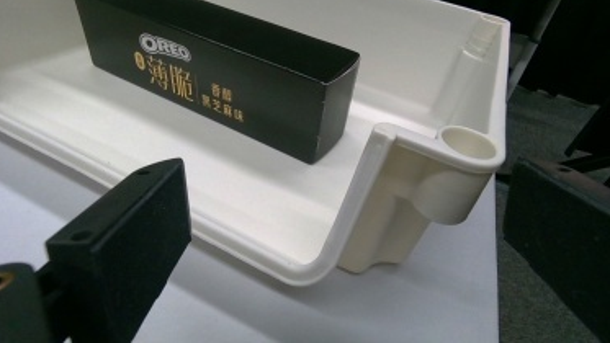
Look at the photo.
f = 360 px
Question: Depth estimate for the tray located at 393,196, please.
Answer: approx. 11.5 cm

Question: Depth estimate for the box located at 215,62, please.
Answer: approx. 20.0 cm

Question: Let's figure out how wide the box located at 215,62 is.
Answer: approx. 6.9 cm

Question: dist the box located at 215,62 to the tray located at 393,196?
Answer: approx. 13.4 cm

